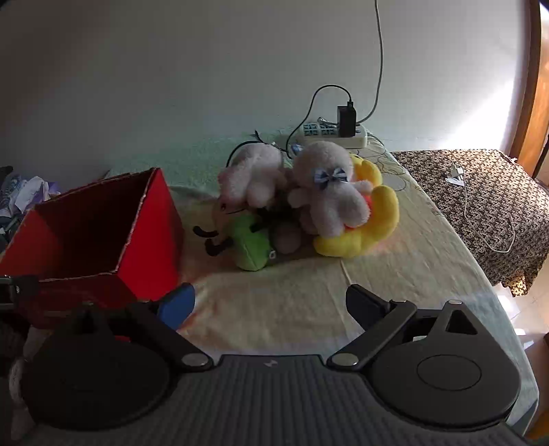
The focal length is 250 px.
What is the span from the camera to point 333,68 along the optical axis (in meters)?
0.700

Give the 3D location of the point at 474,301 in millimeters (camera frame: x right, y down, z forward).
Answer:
(297, 115, 273)

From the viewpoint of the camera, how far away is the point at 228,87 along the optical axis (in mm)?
712

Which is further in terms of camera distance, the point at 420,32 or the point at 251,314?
the point at 420,32

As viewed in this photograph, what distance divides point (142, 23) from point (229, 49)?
11.36 inches

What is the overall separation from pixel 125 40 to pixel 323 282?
830 mm

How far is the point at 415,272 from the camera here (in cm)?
32.6

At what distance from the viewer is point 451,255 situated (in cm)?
33.0

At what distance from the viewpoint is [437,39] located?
0.594 m

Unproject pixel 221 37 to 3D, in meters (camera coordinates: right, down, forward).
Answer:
(-0.147, -0.539, 0.587)

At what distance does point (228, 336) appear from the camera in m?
0.307

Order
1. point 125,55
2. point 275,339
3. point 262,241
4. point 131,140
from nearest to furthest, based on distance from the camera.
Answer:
1. point 275,339
2. point 262,241
3. point 125,55
4. point 131,140

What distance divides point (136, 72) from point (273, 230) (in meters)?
0.689

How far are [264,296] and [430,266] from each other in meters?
0.251

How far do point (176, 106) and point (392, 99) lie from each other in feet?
2.511

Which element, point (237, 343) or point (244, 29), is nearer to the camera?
point (237, 343)

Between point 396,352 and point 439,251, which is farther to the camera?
point 439,251

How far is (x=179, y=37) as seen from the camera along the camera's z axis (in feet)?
1.840

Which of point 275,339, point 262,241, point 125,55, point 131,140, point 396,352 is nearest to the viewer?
point 396,352

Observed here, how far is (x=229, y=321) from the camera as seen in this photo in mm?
322

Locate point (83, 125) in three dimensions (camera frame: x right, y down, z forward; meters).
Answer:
(-0.679, -0.353, 0.682)

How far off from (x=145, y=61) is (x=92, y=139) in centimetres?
35.9

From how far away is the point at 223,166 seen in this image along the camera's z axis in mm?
561
